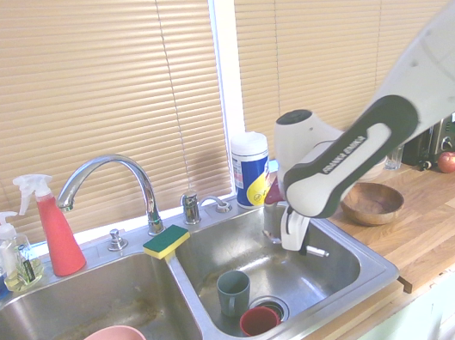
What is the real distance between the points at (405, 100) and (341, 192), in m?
0.164
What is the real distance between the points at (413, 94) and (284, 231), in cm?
36.0
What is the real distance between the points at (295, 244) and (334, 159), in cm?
24.8
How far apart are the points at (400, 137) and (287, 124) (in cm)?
22.3
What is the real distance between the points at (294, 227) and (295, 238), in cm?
2.5
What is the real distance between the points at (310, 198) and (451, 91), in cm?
24.2
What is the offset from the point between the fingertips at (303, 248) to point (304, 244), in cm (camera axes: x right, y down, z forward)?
0.1, -1.8, -2.8
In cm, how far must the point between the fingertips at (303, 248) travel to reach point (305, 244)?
3.5
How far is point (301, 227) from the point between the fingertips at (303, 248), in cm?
14.9
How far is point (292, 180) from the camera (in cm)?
54.3
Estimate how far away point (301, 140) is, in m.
0.612
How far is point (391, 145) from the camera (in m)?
0.442
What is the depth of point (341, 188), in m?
0.504
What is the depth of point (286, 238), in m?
0.667
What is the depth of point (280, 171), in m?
0.671
